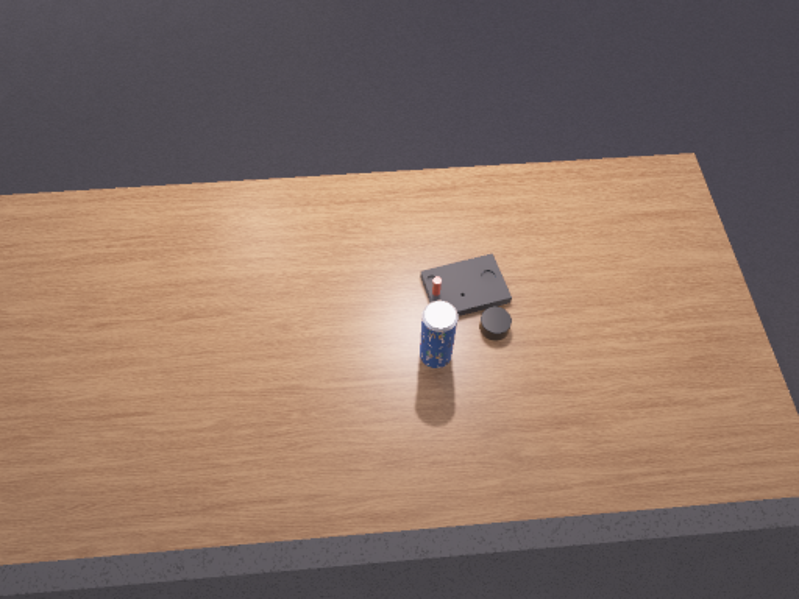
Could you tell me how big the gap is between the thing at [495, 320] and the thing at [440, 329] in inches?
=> 2.4 in
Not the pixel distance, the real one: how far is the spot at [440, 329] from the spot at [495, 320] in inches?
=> 6.4 in
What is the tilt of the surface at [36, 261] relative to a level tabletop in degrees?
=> 0 degrees
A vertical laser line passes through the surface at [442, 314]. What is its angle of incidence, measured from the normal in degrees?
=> 0 degrees
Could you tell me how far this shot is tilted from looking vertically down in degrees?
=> 31 degrees
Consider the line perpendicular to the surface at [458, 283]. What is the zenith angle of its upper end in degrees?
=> 0 degrees
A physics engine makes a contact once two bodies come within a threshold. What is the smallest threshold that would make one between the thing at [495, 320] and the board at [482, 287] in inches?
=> 0.5 in
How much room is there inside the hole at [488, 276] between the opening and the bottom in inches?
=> 0.2 in
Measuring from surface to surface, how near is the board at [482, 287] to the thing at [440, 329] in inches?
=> 1.4 in
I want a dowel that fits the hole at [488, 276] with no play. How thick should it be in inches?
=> 1.0 in
